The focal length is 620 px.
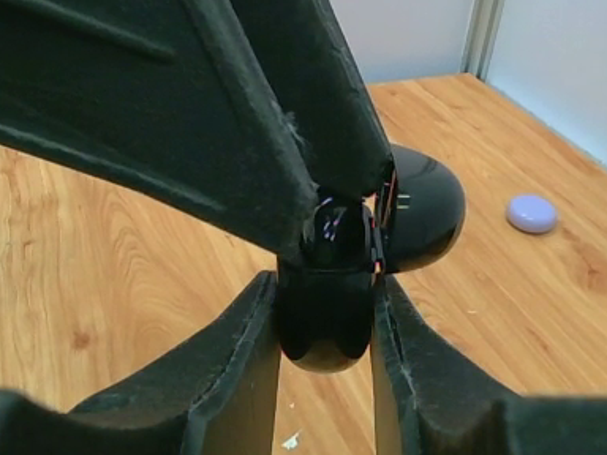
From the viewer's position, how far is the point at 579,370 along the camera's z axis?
459mm

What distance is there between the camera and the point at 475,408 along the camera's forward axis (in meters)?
0.072

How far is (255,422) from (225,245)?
0.457 meters

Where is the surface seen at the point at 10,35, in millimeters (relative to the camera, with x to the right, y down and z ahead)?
(-50, -33, 108)

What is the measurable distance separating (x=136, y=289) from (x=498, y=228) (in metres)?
0.343

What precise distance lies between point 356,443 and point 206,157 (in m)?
0.342

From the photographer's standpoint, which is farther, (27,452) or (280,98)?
(280,98)

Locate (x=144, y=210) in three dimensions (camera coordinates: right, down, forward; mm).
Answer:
(-148, -16, 592)

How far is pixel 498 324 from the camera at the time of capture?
494 mm

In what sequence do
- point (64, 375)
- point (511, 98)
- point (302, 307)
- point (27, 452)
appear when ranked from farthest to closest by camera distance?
point (511, 98)
point (64, 375)
point (302, 307)
point (27, 452)

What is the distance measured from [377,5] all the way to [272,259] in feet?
1.456

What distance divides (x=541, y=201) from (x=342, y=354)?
0.539m

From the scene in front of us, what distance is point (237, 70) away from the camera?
9.6 centimetres

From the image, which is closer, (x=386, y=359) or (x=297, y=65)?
(x=386, y=359)

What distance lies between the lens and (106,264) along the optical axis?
52.9 cm

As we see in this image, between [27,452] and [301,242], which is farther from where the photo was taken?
[301,242]

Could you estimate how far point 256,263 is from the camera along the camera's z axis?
540 mm

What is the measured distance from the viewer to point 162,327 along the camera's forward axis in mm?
476

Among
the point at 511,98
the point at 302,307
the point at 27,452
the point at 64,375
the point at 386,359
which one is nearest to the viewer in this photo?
the point at 27,452

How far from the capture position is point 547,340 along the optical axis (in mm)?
482

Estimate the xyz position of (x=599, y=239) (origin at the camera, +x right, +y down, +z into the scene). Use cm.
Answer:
(29.7, 1.2, 59.2)

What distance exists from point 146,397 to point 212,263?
0.462 meters

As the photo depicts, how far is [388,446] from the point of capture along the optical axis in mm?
90
